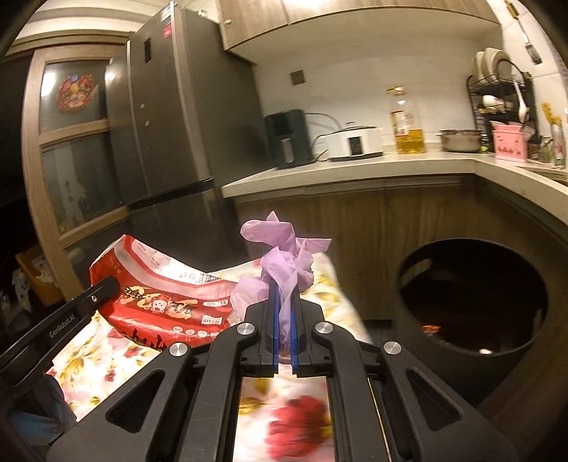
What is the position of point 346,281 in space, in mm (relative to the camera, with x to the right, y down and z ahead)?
(266, 203, 876)

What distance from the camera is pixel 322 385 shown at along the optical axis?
0.198m

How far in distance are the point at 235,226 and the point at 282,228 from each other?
860 millimetres

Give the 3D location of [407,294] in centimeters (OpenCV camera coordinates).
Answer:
(18.8, 9.3, 28.4)

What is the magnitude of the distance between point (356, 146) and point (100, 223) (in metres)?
1.430

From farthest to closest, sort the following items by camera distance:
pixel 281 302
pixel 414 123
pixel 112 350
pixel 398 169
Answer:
pixel 414 123
pixel 398 169
pixel 112 350
pixel 281 302

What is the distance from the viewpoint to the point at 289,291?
11.0 centimetres

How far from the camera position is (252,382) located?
21.0cm

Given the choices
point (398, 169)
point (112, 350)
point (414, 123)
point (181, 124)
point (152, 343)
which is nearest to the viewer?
point (152, 343)

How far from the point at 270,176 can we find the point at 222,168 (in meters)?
0.227

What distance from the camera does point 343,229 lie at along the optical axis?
795 mm

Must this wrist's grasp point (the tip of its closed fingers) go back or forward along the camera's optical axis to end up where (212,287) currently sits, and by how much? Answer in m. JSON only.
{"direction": "forward", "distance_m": 0.072}

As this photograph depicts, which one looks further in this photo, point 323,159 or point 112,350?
point 323,159

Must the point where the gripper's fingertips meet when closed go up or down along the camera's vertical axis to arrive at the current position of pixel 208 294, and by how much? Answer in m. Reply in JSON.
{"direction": "down", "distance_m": 0.021}

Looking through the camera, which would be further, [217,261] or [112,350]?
[217,261]

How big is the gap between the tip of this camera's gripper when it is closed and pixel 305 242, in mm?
36

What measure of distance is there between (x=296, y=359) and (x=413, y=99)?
136.3cm

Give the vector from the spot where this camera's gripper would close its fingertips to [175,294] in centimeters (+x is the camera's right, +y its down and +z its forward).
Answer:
(-10.0, 2.1, 5.1)

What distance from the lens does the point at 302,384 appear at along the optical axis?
20.4 centimetres

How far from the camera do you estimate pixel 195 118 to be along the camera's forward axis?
2.426ft

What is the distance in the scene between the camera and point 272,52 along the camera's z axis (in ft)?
3.224

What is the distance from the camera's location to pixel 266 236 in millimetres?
138

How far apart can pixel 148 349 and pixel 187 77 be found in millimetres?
928

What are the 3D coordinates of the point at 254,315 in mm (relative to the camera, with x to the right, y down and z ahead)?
(-13, 38, 94)

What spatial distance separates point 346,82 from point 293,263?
129.8 centimetres

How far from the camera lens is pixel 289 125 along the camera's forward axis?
3.375ft

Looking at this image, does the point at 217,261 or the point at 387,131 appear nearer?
the point at 217,261
